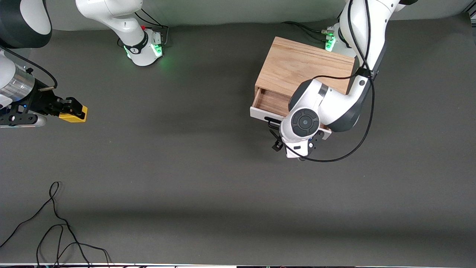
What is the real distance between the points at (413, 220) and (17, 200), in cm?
165.2
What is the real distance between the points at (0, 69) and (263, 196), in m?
0.88
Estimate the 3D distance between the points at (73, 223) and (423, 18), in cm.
195.8
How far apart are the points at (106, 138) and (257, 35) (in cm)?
91.6
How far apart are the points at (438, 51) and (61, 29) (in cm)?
202.5
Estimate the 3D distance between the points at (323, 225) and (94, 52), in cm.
142.6
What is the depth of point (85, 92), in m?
1.23
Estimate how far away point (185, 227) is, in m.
0.98
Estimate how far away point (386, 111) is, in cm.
112.0
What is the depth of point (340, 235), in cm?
94.8
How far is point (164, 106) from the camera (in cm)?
117.9
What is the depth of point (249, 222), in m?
0.98
